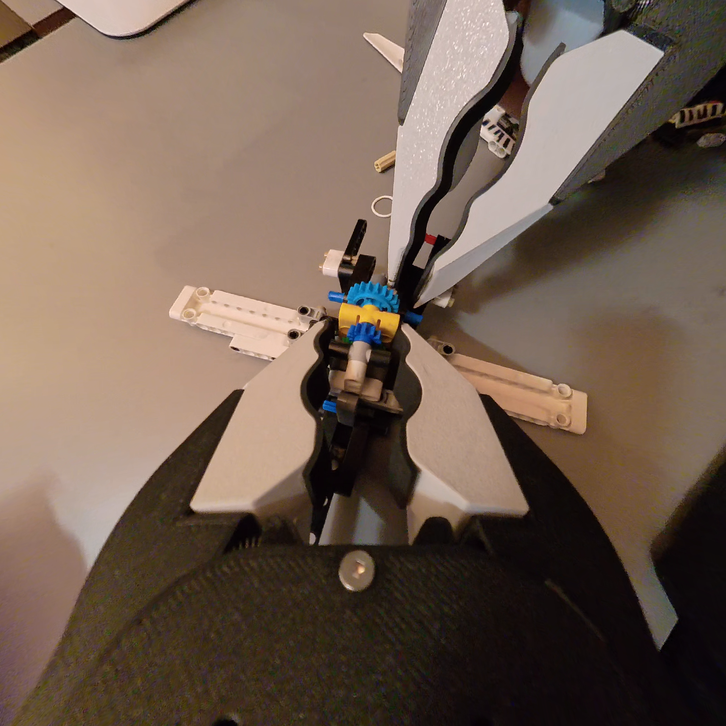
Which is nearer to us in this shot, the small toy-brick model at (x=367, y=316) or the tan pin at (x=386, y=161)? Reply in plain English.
The small toy-brick model.

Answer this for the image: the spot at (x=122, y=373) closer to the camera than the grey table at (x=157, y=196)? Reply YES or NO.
YES

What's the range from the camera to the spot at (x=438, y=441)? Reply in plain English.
0.079 m from the camera.

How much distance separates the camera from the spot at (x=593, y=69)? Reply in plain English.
Close to 0.089 m.

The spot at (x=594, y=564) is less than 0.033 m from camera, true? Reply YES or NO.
NO

